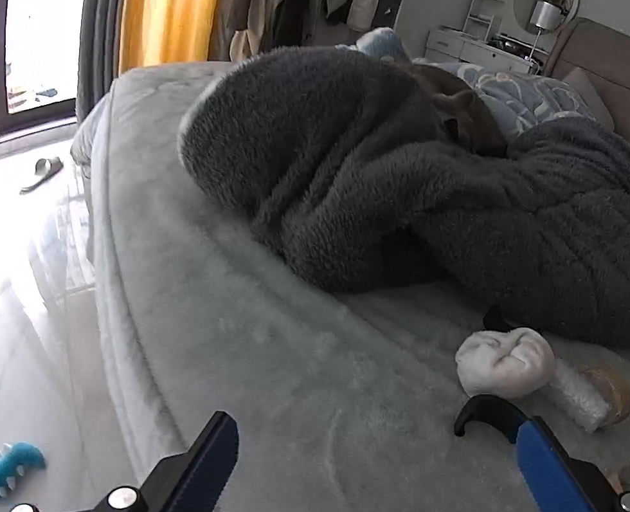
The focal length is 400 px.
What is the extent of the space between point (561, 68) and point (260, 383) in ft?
7.060

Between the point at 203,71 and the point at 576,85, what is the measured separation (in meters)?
1.471

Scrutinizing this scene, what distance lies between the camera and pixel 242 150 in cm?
30.7

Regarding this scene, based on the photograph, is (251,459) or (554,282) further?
(554,282)

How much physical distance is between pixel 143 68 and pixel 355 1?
1.239 meters

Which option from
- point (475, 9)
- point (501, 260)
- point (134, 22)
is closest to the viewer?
point (501, 260)

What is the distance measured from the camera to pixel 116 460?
558 millimetres

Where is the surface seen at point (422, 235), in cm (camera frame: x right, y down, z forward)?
(7.8, -1.6, 28.3)

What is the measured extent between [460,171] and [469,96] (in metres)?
0.290

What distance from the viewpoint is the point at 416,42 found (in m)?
2.173

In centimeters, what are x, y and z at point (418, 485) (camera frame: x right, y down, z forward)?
(5.2, 12.2, 17.9)

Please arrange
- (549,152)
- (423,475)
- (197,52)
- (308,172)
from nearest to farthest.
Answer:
(423,475)
(308,172)
(549,152)
(197,52)

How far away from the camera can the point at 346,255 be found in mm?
279

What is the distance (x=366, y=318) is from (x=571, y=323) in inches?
7.58

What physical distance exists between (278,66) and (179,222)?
0.166 metres

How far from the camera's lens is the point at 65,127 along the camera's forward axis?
5.154 ft

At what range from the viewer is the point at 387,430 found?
20.8 centimetres

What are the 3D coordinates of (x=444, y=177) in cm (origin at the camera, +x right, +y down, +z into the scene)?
(8.7, -5.6, 25.9)

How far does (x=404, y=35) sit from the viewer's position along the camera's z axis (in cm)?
211.1

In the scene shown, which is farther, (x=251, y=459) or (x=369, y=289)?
(x=369, y=289)

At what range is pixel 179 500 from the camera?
0.072m

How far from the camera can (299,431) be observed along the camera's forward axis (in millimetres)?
203
